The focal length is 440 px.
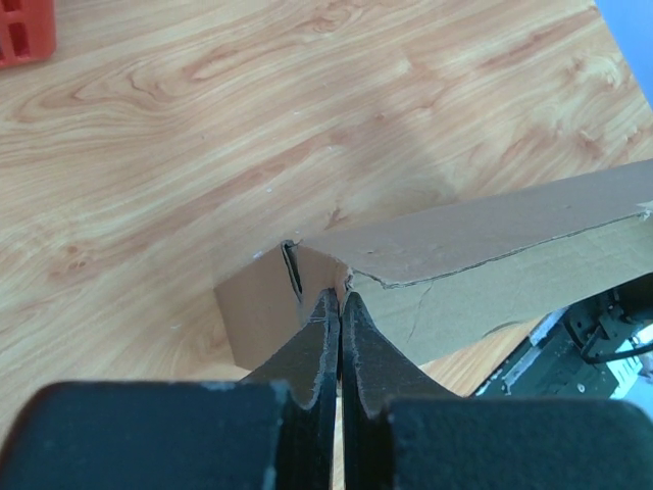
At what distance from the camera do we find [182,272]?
0.323 meters

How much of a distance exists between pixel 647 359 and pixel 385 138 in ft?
1.313

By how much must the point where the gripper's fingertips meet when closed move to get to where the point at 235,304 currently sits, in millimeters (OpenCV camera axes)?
(-64, 20, 142)

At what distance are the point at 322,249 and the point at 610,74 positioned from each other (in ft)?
1.976

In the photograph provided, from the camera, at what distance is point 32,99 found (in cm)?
30.6

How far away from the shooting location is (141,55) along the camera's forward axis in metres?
0.339

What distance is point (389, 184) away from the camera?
0.404m

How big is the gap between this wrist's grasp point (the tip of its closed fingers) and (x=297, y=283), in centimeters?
3.1

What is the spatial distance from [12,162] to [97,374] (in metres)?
0.150

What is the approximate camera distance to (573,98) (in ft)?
1.728

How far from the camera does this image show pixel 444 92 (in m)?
0.448

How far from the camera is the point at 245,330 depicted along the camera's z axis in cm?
27.9

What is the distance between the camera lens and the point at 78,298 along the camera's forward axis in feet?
0.970

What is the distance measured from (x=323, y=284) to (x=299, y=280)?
0.079 ft

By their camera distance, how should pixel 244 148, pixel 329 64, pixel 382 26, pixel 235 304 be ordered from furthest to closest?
pixel 382 26 → pixel 329 64 → pixel 244 148 → pixel 235 304

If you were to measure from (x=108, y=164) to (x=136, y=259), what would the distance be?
0.231 ft

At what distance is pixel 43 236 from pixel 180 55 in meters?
0.169

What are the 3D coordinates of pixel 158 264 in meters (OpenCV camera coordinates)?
(-0.119, 0.014, 0.318)

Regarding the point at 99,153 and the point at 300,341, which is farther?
the point at 99,153

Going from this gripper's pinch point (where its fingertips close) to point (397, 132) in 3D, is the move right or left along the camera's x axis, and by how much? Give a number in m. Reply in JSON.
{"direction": "right", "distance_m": 0.063}

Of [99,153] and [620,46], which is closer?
[99,153]

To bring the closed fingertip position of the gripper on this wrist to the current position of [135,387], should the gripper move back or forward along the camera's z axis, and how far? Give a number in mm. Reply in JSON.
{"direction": "back", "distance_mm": 115}

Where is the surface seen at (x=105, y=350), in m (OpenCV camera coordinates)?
(-0.147, 0.070, 0.296)

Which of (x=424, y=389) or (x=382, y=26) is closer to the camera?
(x=424, y=389)

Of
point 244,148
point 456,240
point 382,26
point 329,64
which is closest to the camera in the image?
point 456,240

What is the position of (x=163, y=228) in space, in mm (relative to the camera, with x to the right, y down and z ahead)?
(-118, -12, 324)

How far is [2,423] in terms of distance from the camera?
27.0cm
